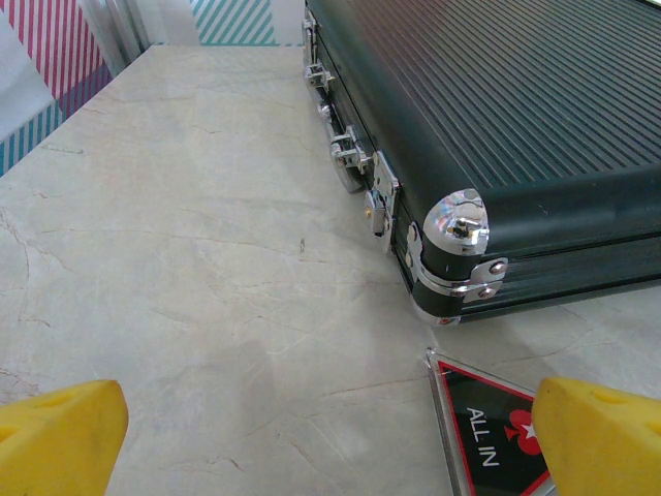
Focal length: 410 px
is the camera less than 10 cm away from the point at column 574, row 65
no
